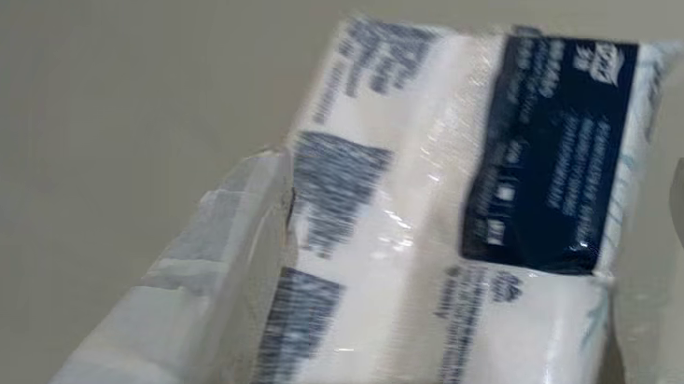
At which pixel can you see the white packet, and how far away, in inches?

(446,259), 6.2 in

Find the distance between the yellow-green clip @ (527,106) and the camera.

yellow-green clip not visible

